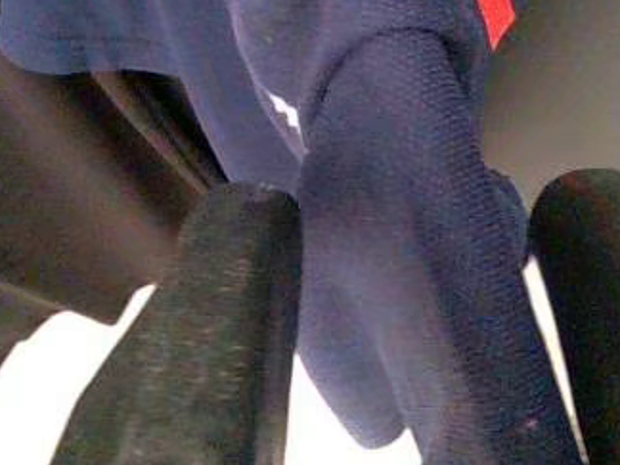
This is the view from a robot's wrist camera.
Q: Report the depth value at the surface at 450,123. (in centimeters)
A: 9.4
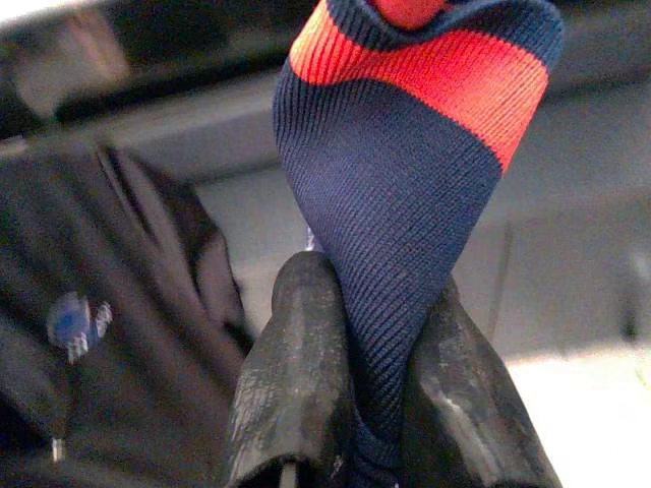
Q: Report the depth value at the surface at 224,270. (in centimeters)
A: 40.6
